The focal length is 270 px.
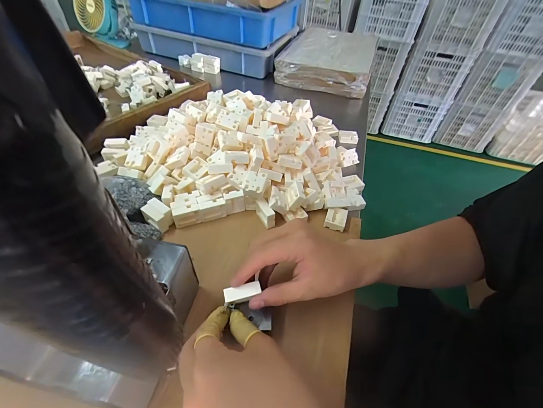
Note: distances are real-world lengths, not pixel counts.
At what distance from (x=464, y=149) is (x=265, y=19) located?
1.950 m

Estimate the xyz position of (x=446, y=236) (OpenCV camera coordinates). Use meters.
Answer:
(0.219, 0.041, 0.334)

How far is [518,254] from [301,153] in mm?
310

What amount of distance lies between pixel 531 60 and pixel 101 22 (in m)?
2.060

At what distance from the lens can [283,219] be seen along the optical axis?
0.382 meters

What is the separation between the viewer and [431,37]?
56.57 inches

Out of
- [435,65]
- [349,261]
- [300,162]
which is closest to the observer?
[349,261]

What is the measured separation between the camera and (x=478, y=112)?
1747mm

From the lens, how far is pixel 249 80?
77.8cm

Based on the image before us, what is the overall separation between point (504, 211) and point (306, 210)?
0.830ft

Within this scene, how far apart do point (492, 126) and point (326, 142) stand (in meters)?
1.960

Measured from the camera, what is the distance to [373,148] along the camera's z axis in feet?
6.019

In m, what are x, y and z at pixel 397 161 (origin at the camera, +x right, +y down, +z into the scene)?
(0.850, -0.290, 1.803)

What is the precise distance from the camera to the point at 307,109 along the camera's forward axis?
516 mm

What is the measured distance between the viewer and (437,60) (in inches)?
59.95

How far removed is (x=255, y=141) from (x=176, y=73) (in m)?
0.411

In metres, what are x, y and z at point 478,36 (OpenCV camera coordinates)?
(1.094, -0.884, 1.407)

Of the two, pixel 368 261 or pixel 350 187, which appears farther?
pixel 350 187

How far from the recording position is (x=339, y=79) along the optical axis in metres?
0.663

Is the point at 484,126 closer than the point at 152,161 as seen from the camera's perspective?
No

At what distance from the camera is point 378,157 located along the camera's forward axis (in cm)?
178.5

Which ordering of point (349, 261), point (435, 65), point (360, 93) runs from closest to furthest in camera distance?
point (349, 261) → point (360, 93) → point (435, 65)
